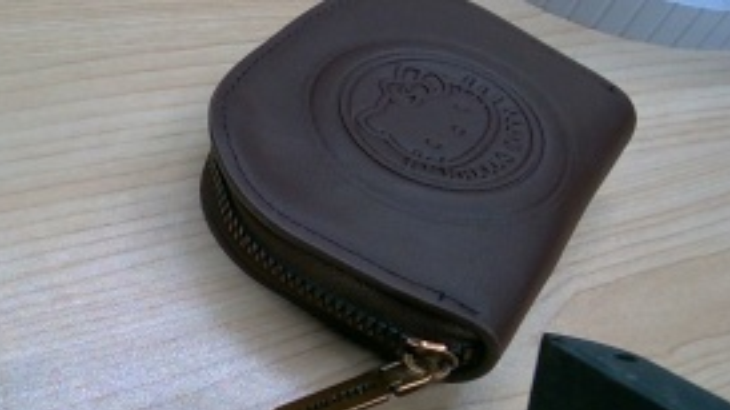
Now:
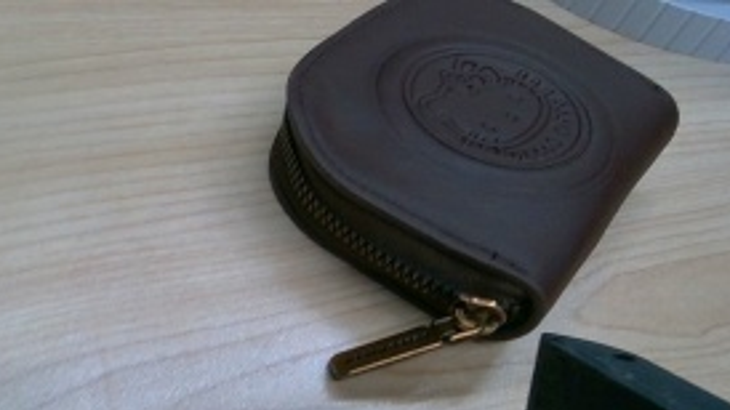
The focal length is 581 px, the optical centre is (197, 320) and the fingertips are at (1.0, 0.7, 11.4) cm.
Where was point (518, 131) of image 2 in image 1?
[465, 147]
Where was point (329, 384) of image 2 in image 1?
out of view
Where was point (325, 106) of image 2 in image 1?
[252, 130]
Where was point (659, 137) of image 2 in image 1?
[615, 144]
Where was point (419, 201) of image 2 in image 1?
[358, 236]
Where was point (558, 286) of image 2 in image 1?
[512, 323]
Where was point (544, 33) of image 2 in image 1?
[491, 30]
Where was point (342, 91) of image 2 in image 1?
[271, 111]
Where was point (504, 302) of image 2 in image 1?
[455, 345]
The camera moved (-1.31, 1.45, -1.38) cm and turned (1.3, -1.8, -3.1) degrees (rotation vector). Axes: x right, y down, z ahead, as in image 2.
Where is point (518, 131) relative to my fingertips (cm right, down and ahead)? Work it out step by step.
Match in image 1: (465, 147)
Lens distortion: small
With the camera's turn undone = (465, 147) rotated by (-1.3, 1.8, 3.1) degrees = (494, 174)
Parallax in y = 174 - 131 = 43 px
Pixels from centre = 174 - 320 = -146 px
Depth = (focal length * move down - pixels from centre * move ahead) / parallax = (581 * 1.45 - (-146) * (-1.38)) / 43 = (842.45 - 201.48) / 43 = 640.97 / 43 = 14.9 cm
Right of the camera = (x - centre x) * depth / focal length = (518 - 197) * 14.9 / 581 = 8.2 cm
Down from the camera = (y - centre y) * depth / focal length = (131 - 320) * 14.9 / 581 = -4.8 cm
From the fingertips = (right, down, depth) - fingertips = (8.2, -4.8, 14.9) - (1.0, 0.7, 11.4) = (7.2, -5.5, 3.5) cm
Would closing now pinch that exact spot? no
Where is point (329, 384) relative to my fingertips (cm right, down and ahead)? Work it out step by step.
Match in image 1: out of view, so can't triangulate
Depth: about 13.1 cm
Right of the camera = (x - centre x) * depth / focal length = (329 - 197) * 13.1 / 581 = 3.0 cm
Down from the camera = (y - centre y) * depth / focal length = (384 - 320) * 13.1 / 581 = 1.4 cm
From the fingertips = (right, down, depth) - fingertips = (3.0, 1.4, 13.1) - (1.0, 0.7, 11.4) = (2.0, 0.7, 1.7) cm
Would closing now pinch that exact spot? maybe
